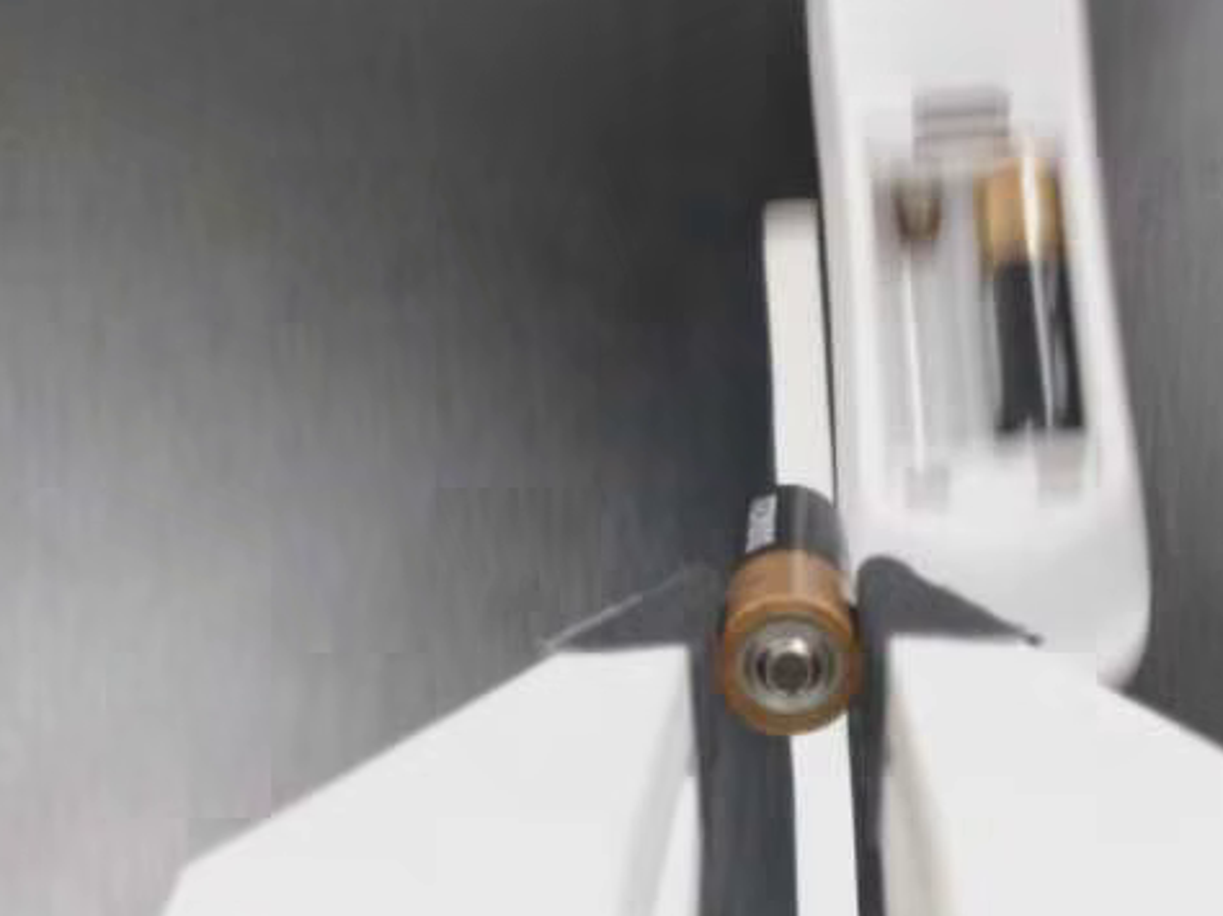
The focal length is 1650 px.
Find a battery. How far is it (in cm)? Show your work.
Location: (1020, 212)
Endpoints: (990, 297), (1069, 289)
Size in pixels = √((1069 - 990)² + (297 - 289)²) = 79 px
Real size ≈ 1.2 cm
Depth = focal length × real size / size in pixels = 1650 × 1.2 / 79 = 25.1 cm
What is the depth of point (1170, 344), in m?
0.279
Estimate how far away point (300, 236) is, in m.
0.296
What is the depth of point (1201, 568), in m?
0.267
